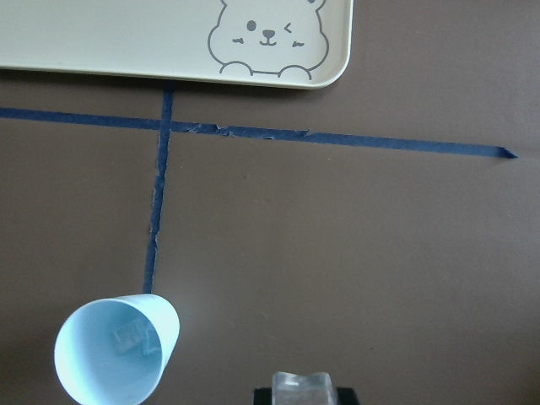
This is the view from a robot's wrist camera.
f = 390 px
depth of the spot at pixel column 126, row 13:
37 cm.
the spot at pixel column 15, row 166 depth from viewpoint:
36 cm.
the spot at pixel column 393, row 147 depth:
35 cm.
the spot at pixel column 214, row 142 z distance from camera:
36 cm.
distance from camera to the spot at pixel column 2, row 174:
36 cm.
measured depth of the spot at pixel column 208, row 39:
37 cm.
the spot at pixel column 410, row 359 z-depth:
34 cm.
